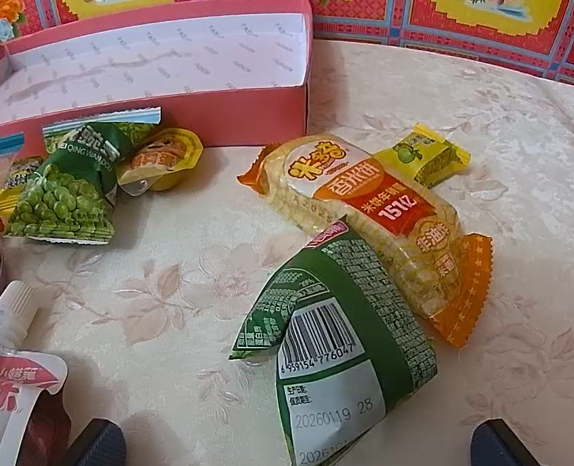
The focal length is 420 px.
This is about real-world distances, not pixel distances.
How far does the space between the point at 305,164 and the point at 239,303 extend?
56 millimetres

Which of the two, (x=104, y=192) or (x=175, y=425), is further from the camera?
(x=104, y=192)

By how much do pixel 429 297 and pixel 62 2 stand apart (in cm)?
36.9

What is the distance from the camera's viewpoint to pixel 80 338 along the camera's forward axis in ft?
0.419

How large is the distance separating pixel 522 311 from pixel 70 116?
212mm

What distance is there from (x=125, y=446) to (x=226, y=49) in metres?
0.269

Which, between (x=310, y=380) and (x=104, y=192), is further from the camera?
(x=104, y=192)

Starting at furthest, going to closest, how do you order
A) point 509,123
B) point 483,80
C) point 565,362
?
point 483,80
point 509,123
point 565,362

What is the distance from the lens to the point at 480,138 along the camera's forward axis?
0.680 ft

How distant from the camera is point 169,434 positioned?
0.349 ft

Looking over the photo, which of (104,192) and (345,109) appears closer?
(104,192)

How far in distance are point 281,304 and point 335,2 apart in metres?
0.280

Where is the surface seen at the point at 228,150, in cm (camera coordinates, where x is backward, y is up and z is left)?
(-19.6, 4.0, 2.8)

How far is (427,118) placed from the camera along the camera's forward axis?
220mm

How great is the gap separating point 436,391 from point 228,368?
64 mm

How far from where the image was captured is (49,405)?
97 mm

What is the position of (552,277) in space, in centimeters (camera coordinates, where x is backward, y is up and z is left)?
(-14.2, -1.4, -10.6)

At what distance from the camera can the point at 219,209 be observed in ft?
0.550

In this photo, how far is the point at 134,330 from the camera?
13.0 cm

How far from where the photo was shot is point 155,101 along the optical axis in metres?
0.176

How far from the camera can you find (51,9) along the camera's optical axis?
29.0 centimetres

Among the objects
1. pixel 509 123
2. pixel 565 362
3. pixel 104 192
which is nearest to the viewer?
pixel 565 362

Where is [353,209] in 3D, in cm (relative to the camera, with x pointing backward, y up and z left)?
(-13.7, 0.8, -2.2)
